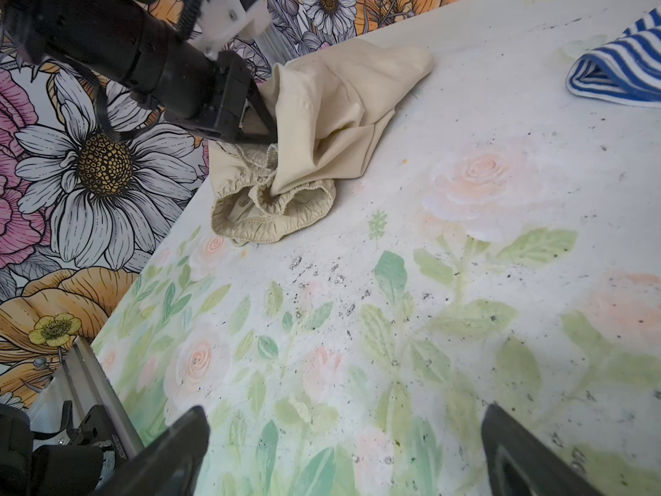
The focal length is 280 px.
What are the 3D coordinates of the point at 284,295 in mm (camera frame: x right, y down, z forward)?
(-51, 52, 316)

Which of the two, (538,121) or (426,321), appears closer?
(426,321)

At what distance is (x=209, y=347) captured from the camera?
0.339 m

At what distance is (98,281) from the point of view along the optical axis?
1.806ft

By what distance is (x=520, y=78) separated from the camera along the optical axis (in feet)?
0.969

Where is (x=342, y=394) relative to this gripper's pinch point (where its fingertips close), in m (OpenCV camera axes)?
(0.007, 0.059, 0.133)

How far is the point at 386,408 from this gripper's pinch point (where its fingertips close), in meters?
0.131

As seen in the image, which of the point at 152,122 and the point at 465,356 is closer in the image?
the point at 465,356

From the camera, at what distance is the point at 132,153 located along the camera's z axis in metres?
0.561

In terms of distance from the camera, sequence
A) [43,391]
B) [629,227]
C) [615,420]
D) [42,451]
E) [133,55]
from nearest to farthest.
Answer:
1. [615,420]
2. [629,227]
3. [133,55]
4. [42,451]
5. [43,391]

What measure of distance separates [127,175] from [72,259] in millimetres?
170

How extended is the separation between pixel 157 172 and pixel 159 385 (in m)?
0.412

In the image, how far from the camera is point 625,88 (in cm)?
22.1

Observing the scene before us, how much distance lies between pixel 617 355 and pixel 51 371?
780mm

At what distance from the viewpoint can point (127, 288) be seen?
585 mm

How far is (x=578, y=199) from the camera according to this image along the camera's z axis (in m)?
0.205

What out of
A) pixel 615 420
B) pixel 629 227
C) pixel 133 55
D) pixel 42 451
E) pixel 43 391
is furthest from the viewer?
pixel 43 391

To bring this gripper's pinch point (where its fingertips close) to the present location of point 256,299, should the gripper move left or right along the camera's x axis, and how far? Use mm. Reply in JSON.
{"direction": "left", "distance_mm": 92}

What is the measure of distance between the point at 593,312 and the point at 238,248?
38.9 cm

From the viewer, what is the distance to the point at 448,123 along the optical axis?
1.039 ft

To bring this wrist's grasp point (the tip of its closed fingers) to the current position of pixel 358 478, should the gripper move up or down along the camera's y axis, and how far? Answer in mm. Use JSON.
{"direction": "down", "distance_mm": 98}

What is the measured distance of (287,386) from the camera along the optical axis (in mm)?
256

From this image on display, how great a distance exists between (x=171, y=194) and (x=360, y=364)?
1.870 ft

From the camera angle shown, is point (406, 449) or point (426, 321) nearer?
point (406, 449)

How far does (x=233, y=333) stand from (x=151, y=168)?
1.415ft

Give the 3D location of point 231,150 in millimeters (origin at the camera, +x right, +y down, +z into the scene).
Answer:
(-121, -112, 355)

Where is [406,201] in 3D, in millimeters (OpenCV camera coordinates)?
(81, -44, 292)
